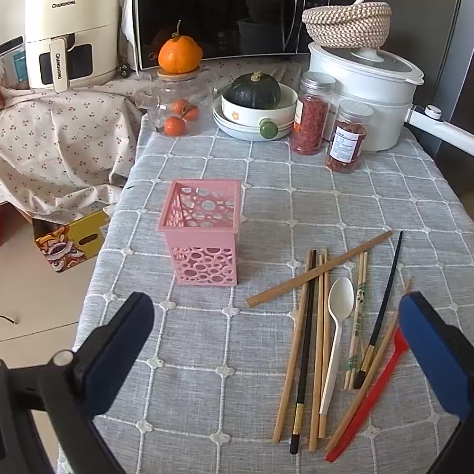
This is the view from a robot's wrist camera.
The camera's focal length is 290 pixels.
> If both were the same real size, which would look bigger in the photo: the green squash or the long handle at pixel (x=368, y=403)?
The long handle.
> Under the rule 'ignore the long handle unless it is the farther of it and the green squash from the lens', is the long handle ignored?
Yes.
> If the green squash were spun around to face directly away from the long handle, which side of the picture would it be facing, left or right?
Left.
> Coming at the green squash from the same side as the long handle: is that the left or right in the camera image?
Right.
